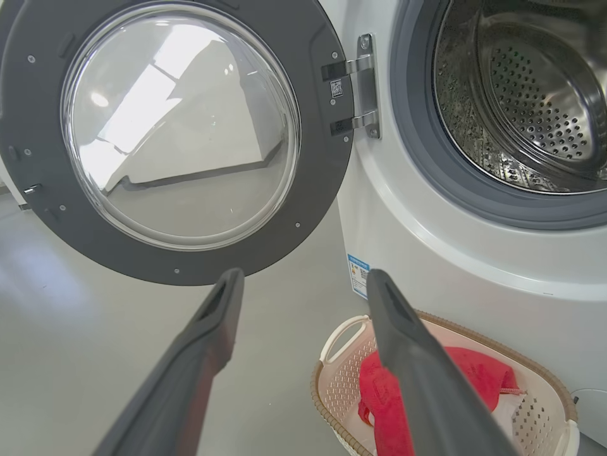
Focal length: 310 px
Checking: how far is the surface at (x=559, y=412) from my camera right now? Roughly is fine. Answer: 13 inches
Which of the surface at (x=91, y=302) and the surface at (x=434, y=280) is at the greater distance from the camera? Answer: The surface at (x=91, y=302)
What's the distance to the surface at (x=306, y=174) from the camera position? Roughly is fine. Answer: 18 inches
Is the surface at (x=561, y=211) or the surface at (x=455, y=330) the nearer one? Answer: The surface at (x=561, y=211)
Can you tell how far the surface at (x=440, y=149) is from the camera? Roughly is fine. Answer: 17 inches
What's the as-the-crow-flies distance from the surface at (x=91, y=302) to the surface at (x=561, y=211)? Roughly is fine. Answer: 43 inches
